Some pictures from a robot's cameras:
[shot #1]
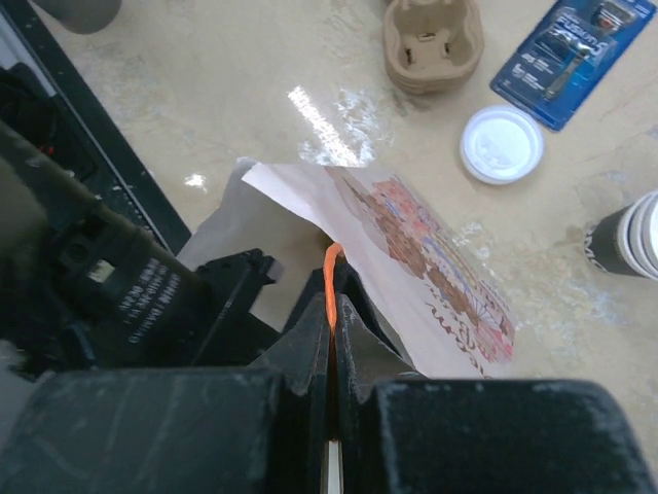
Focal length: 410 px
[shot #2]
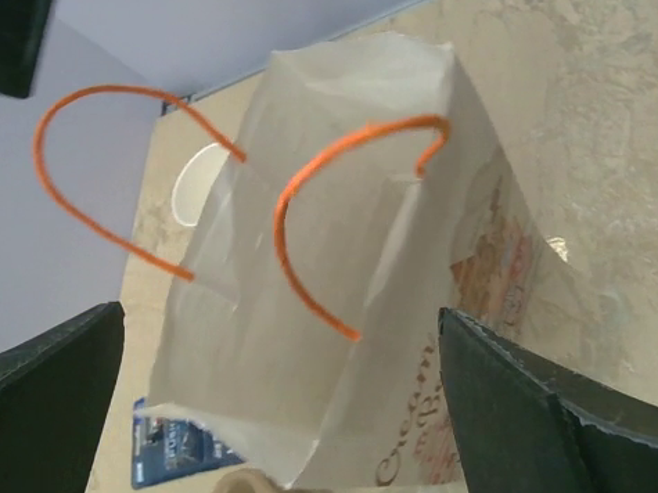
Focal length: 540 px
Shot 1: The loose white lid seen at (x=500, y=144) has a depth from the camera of 48 centimetres.
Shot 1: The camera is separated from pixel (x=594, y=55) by 48 centimetres.
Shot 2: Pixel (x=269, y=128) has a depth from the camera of 31 centimetres.
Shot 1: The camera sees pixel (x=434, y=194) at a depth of 50 centimetres.
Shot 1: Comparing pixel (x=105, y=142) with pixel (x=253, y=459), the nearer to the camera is pixel (x=253, y=459).
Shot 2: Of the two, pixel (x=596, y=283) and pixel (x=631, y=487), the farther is pixel (x=596, y=283).
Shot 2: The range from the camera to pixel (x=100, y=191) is 77 centimetres.
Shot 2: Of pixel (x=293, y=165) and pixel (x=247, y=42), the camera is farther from pixel (x=247, y=42).
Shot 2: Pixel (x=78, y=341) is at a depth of 11 centimetres.
